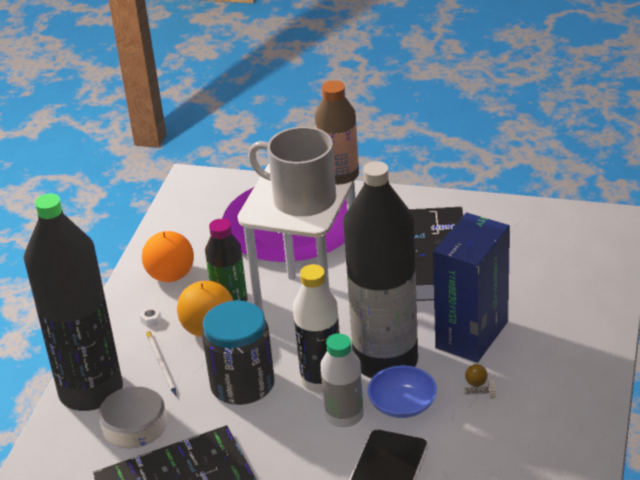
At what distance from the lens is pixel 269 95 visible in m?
3.738

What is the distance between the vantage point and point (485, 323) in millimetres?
1860

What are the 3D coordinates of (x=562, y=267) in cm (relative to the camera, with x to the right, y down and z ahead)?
(34.8, 3.9, 202.4)

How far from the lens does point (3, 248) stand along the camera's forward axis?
328.5 centimetres

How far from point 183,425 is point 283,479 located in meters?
0.166

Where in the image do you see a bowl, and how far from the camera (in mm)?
(402,391), 1840 mm

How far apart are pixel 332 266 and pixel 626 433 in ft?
1.687

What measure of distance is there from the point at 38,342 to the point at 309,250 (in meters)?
1.123

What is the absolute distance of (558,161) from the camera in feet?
11.192

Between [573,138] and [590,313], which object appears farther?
[573,138]

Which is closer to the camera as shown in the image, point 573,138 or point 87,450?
point 87,450

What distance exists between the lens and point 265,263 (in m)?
2.077

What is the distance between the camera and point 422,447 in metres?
1.753

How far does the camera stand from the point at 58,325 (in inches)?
69.53

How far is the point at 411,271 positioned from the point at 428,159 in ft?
5.574

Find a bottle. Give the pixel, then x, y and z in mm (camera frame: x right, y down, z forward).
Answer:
(342, 383), at (28, 178, 1754)

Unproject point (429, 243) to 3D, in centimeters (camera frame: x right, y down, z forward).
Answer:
(15.8, 0.5, 204.1)

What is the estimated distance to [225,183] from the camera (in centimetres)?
224.6

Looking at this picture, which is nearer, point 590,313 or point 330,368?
point 330,368
